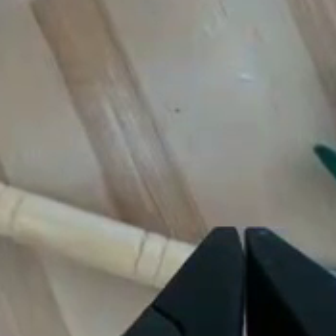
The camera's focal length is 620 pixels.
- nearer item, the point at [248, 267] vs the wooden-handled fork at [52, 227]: the point at [248, 267]
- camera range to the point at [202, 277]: 8.3 centimeters
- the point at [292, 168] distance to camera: 21.1 centimeters
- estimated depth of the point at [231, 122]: 21.3 centimeters
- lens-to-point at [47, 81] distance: 22.0 centimeters
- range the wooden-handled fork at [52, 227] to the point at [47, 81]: 5.1 centimeters
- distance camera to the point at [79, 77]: 21.9 centimeters
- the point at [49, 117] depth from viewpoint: 22.1 centimeters
